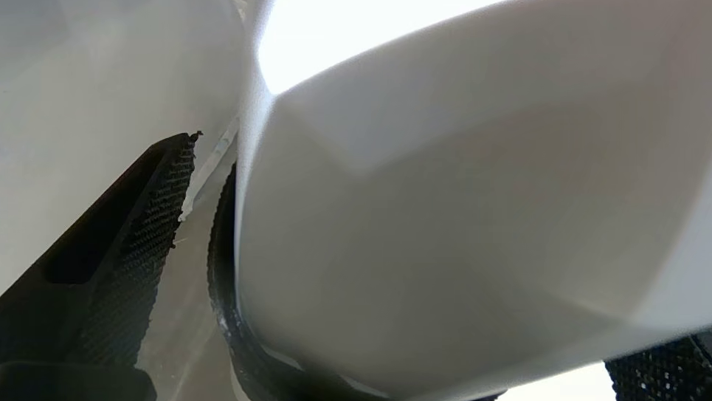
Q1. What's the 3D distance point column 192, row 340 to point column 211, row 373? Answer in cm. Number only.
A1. 2.0

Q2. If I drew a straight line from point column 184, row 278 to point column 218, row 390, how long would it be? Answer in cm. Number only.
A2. 6.5

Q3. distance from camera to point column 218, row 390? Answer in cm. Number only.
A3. 24.8

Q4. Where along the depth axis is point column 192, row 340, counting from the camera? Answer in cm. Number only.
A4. 25.6

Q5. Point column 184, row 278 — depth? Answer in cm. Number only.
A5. 27.2

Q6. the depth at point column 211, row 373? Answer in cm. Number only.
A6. 25.1

